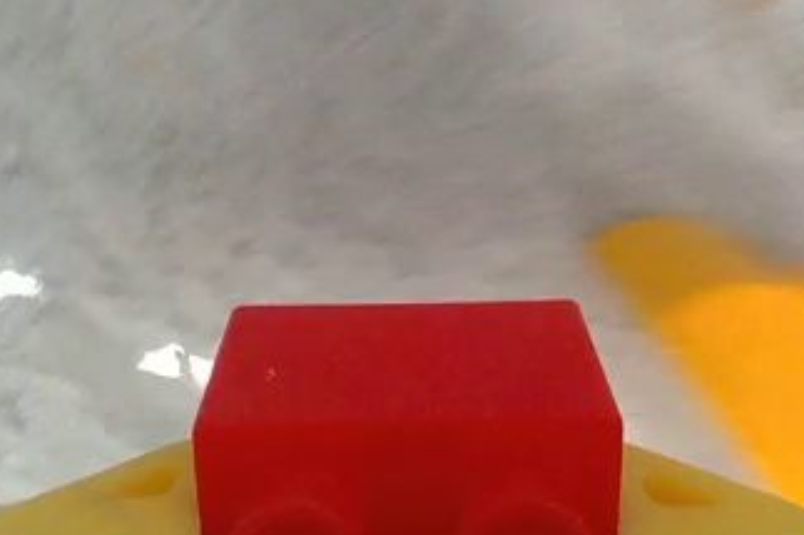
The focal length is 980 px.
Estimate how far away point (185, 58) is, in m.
0.131
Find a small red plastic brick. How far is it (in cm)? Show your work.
Location: (409, 464)
Edge pixels: (200, 516), (616, 516)
Size in the image = 616 - 200 = 416 px
Real size ≈ 3.0 cm
Distance from the camera = focal length · real size / size in the image = 980 · 3.0 / 416 = 7.1 cm
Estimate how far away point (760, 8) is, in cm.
13.5
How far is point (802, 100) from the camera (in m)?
0.137
